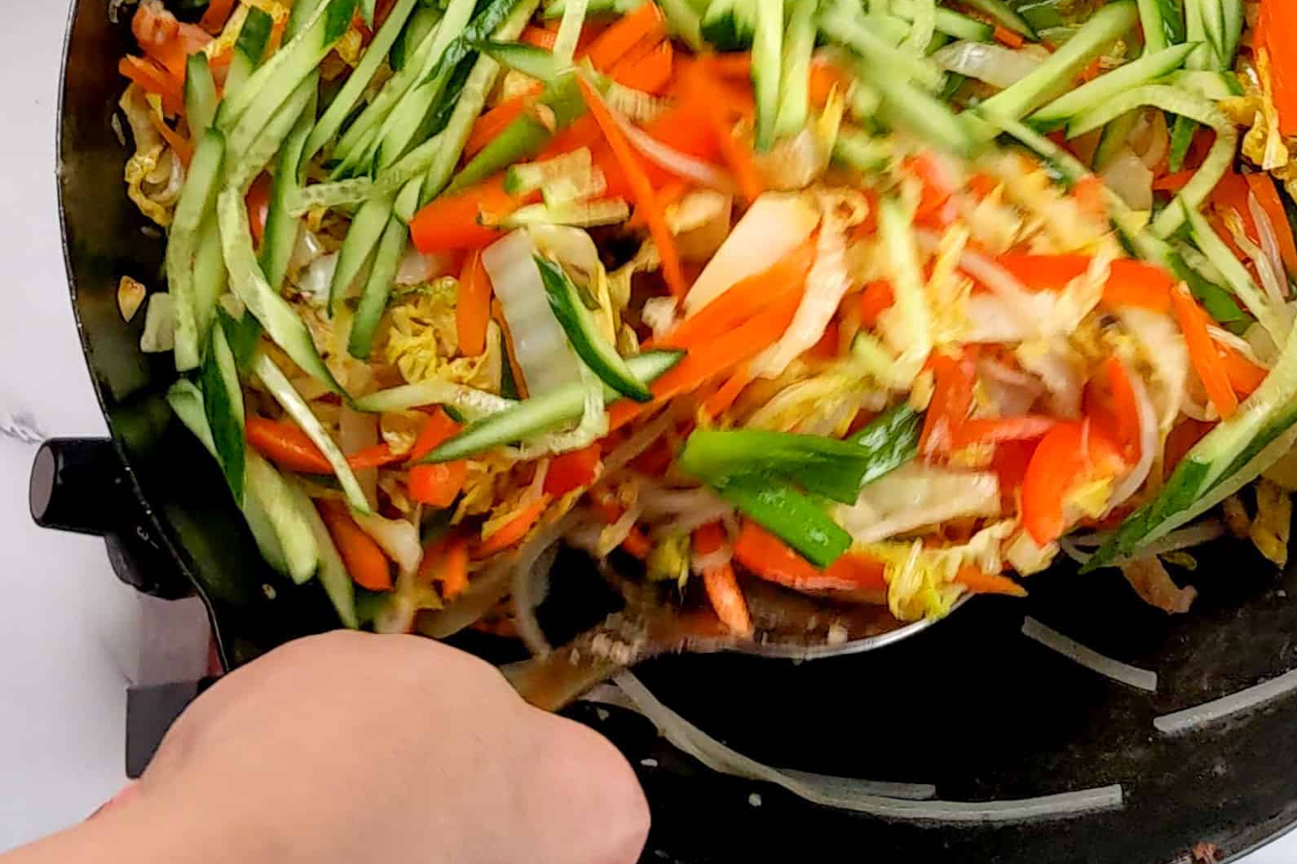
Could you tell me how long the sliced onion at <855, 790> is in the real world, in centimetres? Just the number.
11.3

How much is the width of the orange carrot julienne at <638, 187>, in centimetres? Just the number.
0.4

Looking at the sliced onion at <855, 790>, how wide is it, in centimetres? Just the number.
0.7

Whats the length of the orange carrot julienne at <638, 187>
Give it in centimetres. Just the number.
4.9

